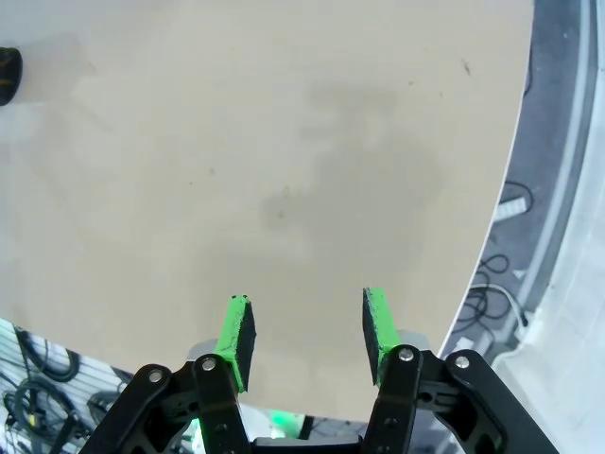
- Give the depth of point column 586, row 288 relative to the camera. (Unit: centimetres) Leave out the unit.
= 105.8
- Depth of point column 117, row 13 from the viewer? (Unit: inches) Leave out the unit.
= 11.0
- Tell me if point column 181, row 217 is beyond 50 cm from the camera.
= Nope.
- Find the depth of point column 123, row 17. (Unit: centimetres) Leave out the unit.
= 28.0
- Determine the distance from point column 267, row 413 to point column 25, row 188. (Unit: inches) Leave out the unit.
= 21.4
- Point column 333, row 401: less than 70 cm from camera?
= Yep.
